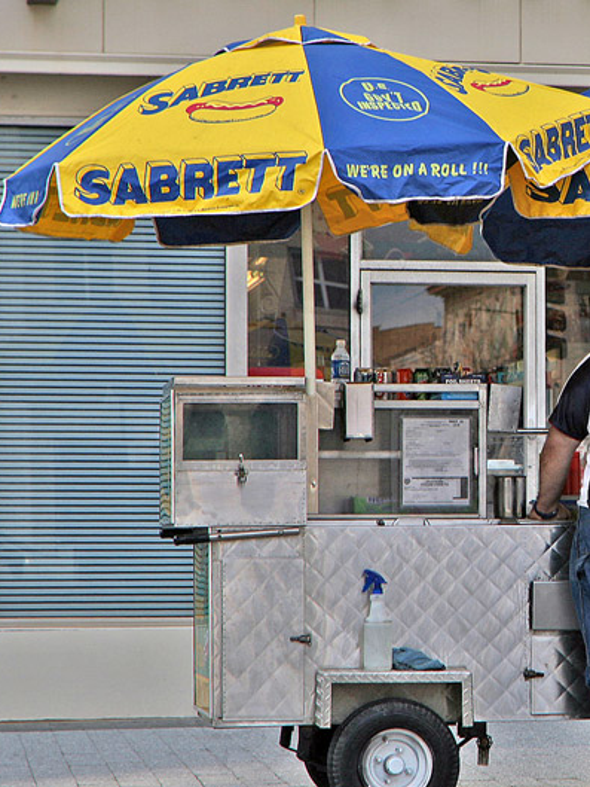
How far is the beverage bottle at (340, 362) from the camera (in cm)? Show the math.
Endpoints: (339, 338), (341, 380)
Actual size ~ 19.4 cm
Apparent size = sqrt((341 - 339)**2 + (380 - 338)**2) = 42 px
Focal length ~ 3120 px
Distance = focal length * actual size / apparent size = 3120 * 19.4 / 42 = 1441.1 cm
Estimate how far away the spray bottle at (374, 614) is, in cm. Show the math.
Endpoints: (378, 572), (374, 671)
Actual size ~ 37.5 cm
Apparent size = sqrt((378 - 374)**2 + (671 - 572)**2) = 99 px
Distance = focal length * actual size / apparent size = 3120 * 37.5 / 99 = 1181.8 cm
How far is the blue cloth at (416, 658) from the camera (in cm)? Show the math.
Endpoints: (391, 664), (446, 665)
Actual size ~ 20.7 cm
Apparent size = sqrt((446 - 391)**2 + (665 - 664)**2) = 55 px
Distance = focal length * actual size / apparent size = 3120 * 20.7 / 55 = 1174.3 cm
